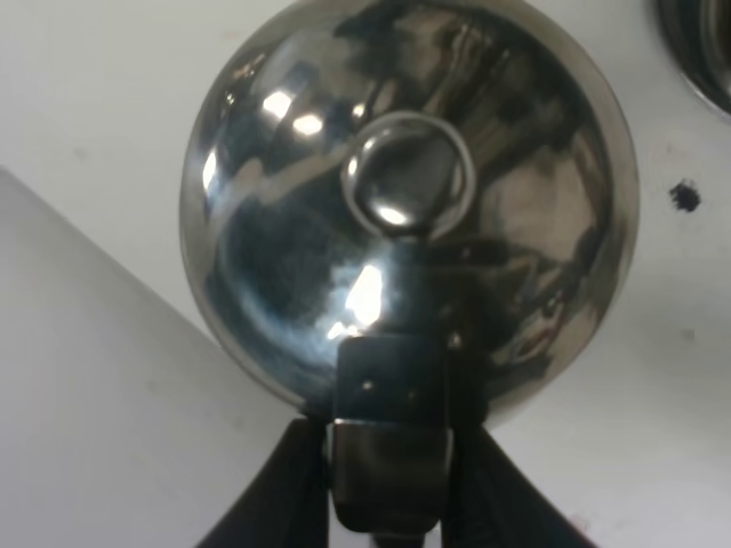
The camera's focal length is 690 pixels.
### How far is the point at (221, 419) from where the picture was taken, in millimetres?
Approximately 435 millimetres.

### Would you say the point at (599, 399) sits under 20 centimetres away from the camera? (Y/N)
N.

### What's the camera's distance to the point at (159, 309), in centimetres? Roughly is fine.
Approximately 44 centimetres.

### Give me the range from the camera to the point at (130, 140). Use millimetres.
Approximately 375 millimetres.

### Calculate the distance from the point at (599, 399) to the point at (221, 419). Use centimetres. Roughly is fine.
Approximately 23 centimetres.

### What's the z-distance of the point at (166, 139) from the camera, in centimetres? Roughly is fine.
Approximately 36 centimetres.

